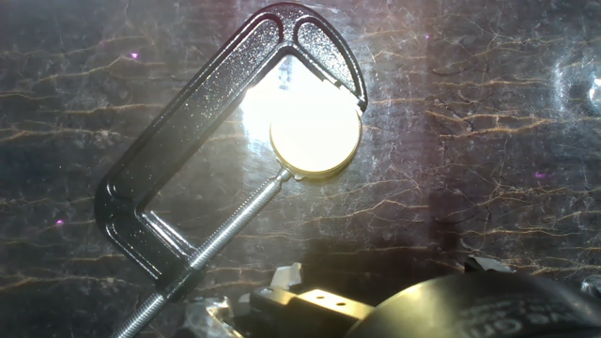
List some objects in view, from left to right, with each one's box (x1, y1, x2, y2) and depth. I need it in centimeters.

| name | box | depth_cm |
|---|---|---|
| black metal c-clamp | [95, 3, 367, 300] | 41.1 |
| round gold disc | [270, 100, 362, 177] | 33.4 |

